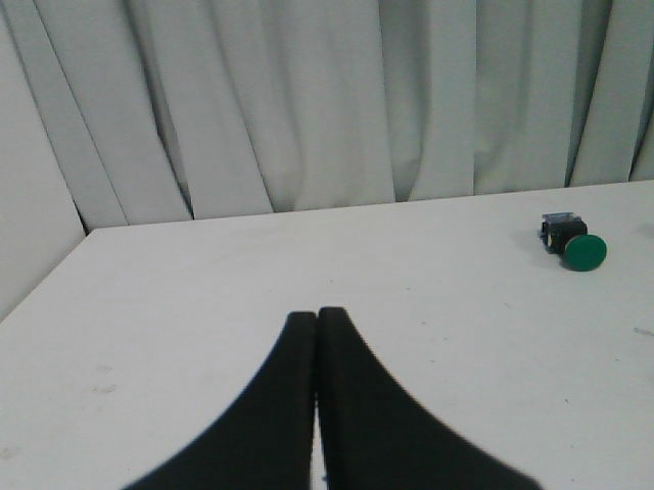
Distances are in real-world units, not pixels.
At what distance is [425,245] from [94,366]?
388 mm

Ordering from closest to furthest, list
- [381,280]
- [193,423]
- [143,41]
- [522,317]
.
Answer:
1. [193,423]
2. [522,317]
3. [381,280]
4. [143,41]

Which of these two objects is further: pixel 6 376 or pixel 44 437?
pixel 6 376

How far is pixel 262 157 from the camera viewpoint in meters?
0.691

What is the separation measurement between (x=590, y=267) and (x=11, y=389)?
57.1cm

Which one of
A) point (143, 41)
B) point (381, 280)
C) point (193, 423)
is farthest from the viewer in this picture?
point (143, 41)

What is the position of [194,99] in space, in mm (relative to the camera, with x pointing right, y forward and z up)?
(-171, 646, 158)

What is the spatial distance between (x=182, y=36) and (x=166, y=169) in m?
0.189

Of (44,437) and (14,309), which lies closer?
(44,437)

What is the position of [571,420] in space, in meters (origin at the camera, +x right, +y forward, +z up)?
(0.174, 0.360, -0.141)

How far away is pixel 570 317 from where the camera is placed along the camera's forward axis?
46.2cm

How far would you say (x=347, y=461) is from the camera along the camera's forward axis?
64 mm

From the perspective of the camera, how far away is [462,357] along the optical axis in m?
0.433

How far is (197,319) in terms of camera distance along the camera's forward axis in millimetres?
534

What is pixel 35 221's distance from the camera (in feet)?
2.153

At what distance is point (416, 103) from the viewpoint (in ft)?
2.065

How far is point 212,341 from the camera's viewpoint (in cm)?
49.6

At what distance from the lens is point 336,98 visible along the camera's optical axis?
2.035 ft

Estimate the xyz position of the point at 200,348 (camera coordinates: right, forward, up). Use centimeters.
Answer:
(-12.3, 48.7, -12.2)

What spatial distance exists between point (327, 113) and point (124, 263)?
33.6cm

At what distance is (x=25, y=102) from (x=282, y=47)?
33.9cm

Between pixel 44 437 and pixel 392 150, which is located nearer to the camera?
pixel 44 437

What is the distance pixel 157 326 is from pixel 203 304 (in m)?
0.054
